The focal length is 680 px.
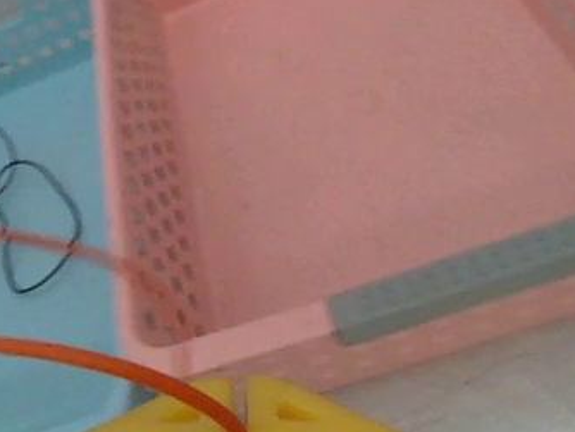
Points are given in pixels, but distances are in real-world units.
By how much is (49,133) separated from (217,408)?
0.352 m

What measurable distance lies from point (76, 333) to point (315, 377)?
12.7cm

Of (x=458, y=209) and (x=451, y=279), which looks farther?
(x=458, y=209)

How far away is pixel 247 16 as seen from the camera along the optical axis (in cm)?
40.2

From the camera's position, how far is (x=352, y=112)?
0.341 metres

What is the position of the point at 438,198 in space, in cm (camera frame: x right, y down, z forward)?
(6.5, -0.8, 30.3)

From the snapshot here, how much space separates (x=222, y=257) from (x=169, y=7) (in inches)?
7.41

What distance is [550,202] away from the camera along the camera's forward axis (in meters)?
0.288

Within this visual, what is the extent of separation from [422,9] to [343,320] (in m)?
0.229

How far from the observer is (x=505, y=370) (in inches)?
10.25

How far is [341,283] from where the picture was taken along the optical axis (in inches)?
11.58

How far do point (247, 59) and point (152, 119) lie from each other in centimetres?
8.6

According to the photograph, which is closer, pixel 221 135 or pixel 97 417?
pixel 97 417

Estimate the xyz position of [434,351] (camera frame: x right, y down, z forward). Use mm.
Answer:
(54, 50, 259)

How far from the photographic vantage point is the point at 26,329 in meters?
0.325

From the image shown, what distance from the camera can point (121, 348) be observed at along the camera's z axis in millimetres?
207

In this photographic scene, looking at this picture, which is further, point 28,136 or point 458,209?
point 28,136

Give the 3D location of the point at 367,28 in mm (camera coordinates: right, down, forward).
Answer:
(44, -103, 369)

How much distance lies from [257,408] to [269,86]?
299 mm

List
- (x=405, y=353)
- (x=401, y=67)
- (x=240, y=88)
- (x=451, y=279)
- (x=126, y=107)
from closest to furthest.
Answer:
(x=451, y=279), (x=405, y=353), (x=126, y=107), (x=401, y=67), (x=240, y=88)

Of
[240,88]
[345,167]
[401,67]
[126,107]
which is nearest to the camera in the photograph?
[126,107]

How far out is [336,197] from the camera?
0.317m

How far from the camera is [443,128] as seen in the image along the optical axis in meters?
0.321
